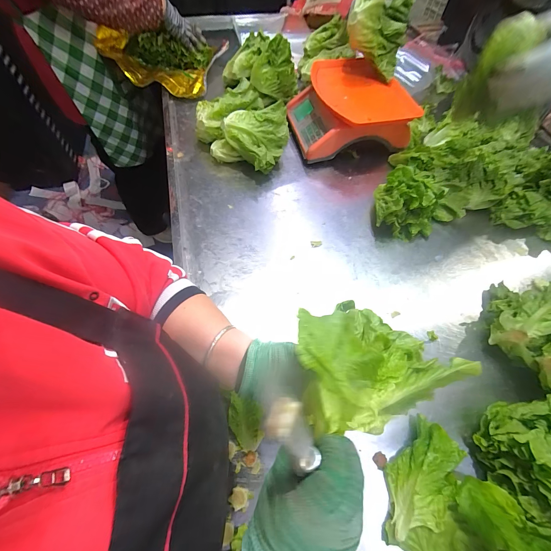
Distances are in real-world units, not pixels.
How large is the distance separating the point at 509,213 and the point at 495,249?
0.095 m

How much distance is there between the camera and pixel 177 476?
0.193 metres

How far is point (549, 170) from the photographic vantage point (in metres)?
0.575

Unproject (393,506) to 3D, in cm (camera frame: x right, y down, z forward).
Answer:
(16.4, 32.2, 34.8)

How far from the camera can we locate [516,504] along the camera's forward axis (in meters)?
0.313

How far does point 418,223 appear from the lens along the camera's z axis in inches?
23.08

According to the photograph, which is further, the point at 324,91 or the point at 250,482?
the point at 324,91

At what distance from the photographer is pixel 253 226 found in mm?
623

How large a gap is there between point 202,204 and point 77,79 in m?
0.659

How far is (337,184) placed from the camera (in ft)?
2.325

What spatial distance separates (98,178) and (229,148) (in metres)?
1.720

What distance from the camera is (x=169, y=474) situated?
0.617ft

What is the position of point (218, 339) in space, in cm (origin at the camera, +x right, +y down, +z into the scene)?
(-6.6, 7.5, 30.5)

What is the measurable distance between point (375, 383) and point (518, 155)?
2.745ft

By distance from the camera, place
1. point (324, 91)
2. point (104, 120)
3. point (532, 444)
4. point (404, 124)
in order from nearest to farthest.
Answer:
point (532, 444) < point (404, 124) < point (324, 91) < point (104, 120)

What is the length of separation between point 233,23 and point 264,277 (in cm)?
126.8

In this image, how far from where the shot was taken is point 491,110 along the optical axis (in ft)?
1.657

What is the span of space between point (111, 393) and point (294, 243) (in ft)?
1.549

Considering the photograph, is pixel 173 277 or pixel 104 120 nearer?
pixel 173 277

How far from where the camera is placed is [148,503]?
17.2 cm

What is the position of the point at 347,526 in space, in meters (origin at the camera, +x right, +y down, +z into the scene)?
(0.050, 0.174, 0.173)

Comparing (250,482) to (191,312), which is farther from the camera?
(250,482)

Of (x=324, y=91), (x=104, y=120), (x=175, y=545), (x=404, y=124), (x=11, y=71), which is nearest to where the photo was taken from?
(x=175, y=545)
